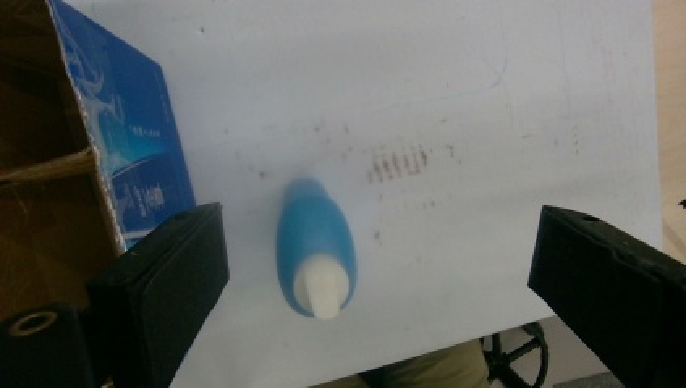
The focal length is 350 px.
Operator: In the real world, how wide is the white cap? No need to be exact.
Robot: 0.03 meters
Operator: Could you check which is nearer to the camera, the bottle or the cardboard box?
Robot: the bottle
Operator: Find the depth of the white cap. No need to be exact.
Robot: 0.20 meters
